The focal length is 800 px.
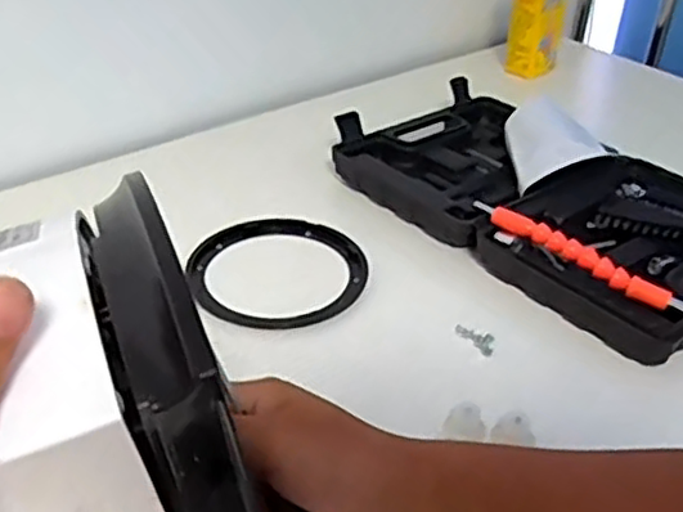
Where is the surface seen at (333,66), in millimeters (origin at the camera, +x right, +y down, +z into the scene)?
(-11, -281, 1181)

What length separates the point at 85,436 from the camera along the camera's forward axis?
17.9 centimetres

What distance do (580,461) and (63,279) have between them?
0.869ft

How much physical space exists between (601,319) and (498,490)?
0.226 m

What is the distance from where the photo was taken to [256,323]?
55.6 cm

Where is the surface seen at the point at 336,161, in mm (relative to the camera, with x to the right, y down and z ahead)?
(-5, -85, 713)

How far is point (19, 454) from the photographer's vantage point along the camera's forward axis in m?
0.175

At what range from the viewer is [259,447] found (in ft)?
1.151

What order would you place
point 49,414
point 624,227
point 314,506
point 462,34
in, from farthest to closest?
point 462,34
point 624,227
point 314,506
point 49,414

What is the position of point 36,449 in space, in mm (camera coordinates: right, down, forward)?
(-68, 43, 176)

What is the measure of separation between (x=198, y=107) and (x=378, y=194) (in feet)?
2.028

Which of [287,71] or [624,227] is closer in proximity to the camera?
[624,227]

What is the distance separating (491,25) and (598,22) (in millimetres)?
542

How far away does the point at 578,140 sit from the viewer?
0.691m

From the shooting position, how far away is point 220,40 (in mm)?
1160

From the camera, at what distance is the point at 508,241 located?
606 mm

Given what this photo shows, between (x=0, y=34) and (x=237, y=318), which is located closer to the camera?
(x=237, y=318)

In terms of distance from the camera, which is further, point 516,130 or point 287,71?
point 287,71

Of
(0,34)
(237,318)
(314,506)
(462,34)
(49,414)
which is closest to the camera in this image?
(49,414)

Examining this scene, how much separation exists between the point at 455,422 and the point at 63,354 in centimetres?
32.7

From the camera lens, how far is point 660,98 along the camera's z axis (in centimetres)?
100.9

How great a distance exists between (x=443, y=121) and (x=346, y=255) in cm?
24.4

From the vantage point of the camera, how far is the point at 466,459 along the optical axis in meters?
0.356
